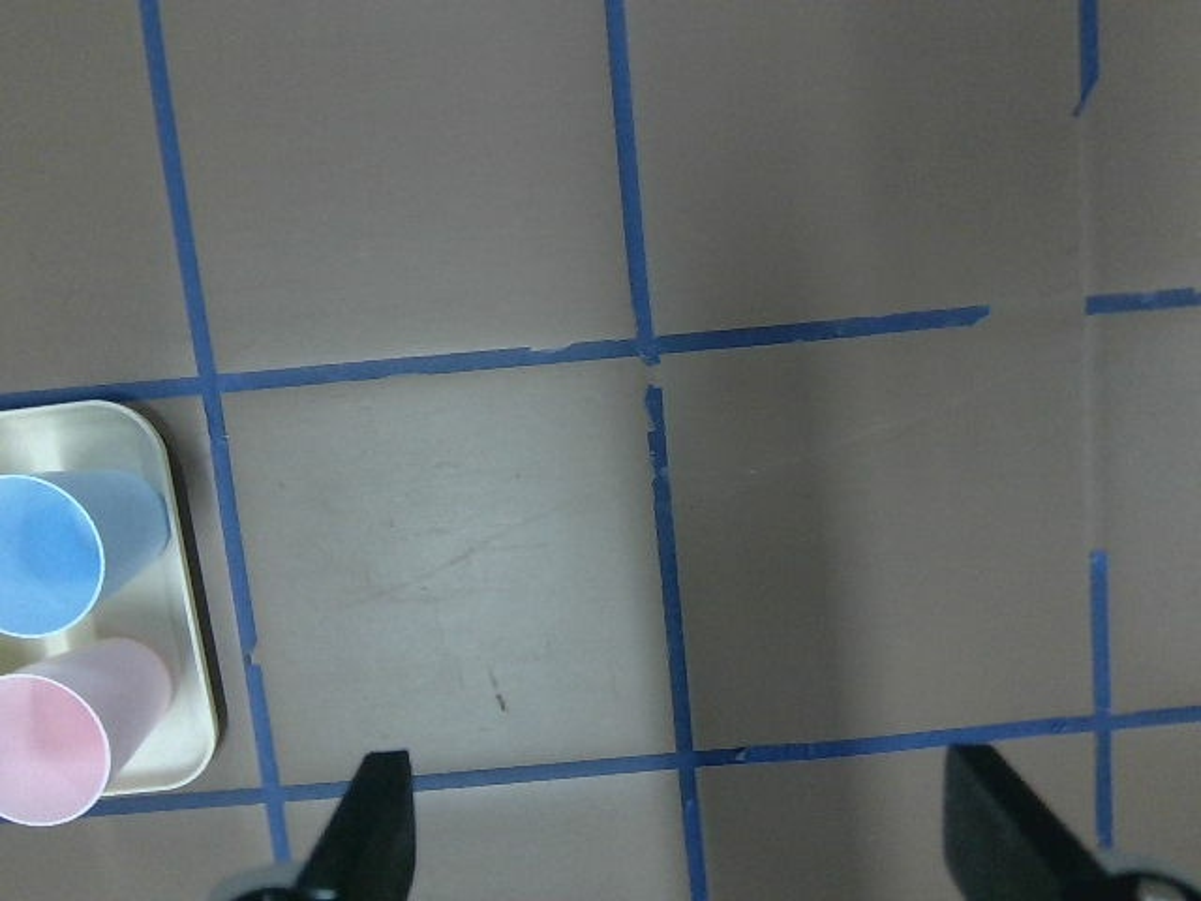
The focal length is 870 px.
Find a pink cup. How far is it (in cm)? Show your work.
Position in the image: (81, 708)
Edge pixels: (86, 646), (86, 809)
Size in pixels = 809 − 646 = 163 px
Physical size ≈ 8.4 cm
Depth = focal length × physical size ÷ size in pixels = 870 × 8.4 ÷ 163 = 44.8 cm
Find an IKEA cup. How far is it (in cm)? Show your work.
Position in the image: (98, 511)
Edge pixels: (85, 472), (85, 614)
Size in pixels = 614 − 472 = 142 px
Physical size ≈ 7.0 cm
Depth = focal length × physical size ÷ size in pixels = 870 × 7.0 ÷ 142 = 42.9 cm
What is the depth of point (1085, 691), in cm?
49.9
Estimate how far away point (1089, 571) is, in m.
0.49
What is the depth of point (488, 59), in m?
0.45
